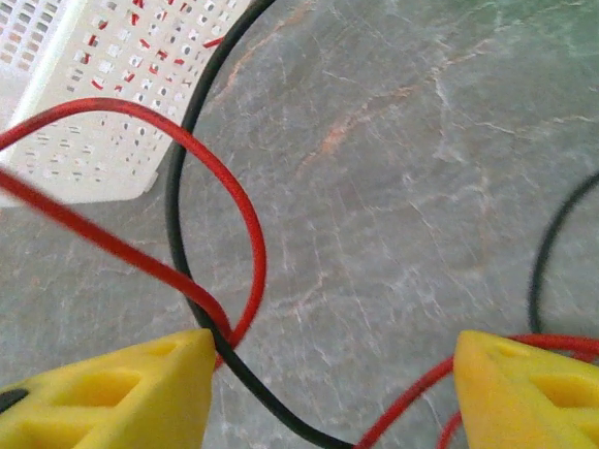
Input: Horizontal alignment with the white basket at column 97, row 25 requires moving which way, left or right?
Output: Left, that's it.
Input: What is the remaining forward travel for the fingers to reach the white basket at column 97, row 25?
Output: 156 millimetres from the fingertips.
